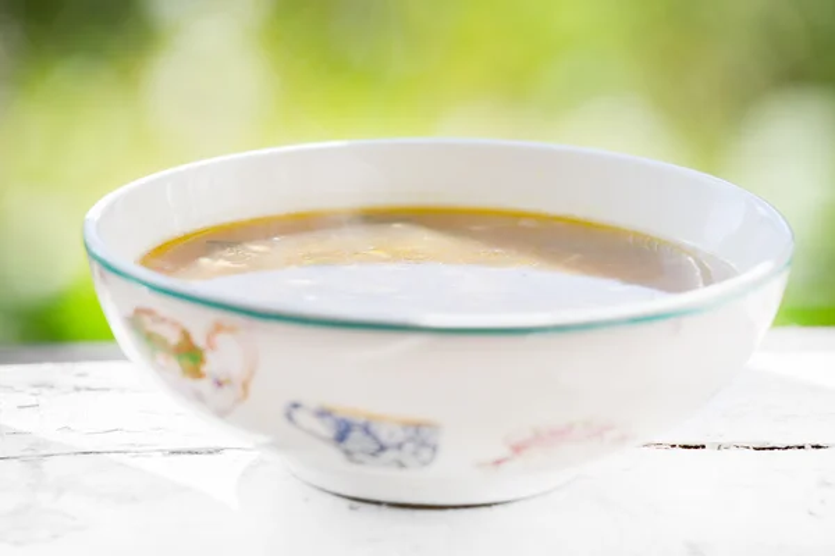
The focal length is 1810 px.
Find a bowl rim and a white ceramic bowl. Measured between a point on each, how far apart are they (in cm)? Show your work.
Bowl rim: at (446, 327), depth ≈ 35.6 cm
White ceramic bowl: at (441, 367), depth ≈ 36.1 cm
Offset across the image ≈ 0.8 cm
Depth offset = 36.1 - 35.6 = 0.5 cm
Total distance = √(offset across the image² + depth offset²) = √(0.8² + 0.5²) = 0.9 cm
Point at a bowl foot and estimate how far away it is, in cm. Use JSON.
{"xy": [429, 485], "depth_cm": 40.8}
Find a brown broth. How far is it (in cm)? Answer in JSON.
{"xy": [441, 253], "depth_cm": 48.3}
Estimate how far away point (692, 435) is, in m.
0.489
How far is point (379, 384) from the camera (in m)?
0.365
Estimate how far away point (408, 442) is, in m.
0.376
